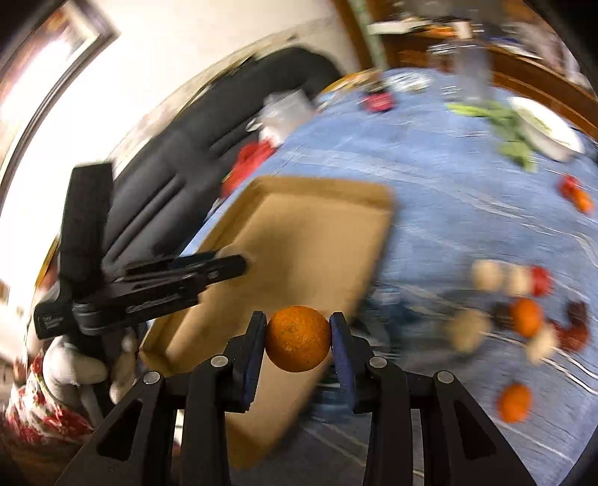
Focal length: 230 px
### Could you estimate how far the spot at column 435, row 263 is from the camera, in meters?
0.196

### Of the spot at column 156, row 295 and the spot at column 268, row 373, which has the smaller depth?
spot at column 156, row 295

### What's the depth of the spot at column 333, row 294 in this frame, in meters?
0.221

### Please tell me the depth of the spot at column 307, row 353 as seen from the camera. Answer in meters.
0.100

### Depth of the spot at column 185, row 174 from the viewer, in meters?
0.941

### Guess how far the spot at column 167, row 332 is from the lens. Answer in meters.
0.259

### How much distance lies between the spot at column 435, row 263 and the spot at column 156, row 295, point to point, in meters?
0.232

### The spot at column 167, row 332 to the spot at column 307, row 353, how far, in meters?
0.243

